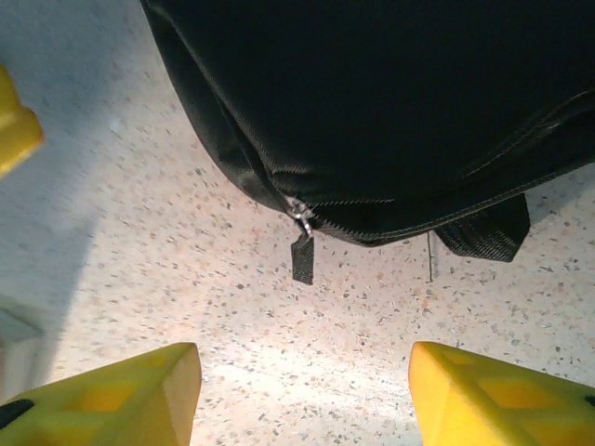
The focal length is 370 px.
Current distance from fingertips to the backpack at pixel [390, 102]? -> About 10.0 cm.
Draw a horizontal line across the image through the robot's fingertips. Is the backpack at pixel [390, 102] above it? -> Yes.
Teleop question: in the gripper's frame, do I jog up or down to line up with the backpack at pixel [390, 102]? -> Up.
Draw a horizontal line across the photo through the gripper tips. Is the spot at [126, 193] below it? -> No.
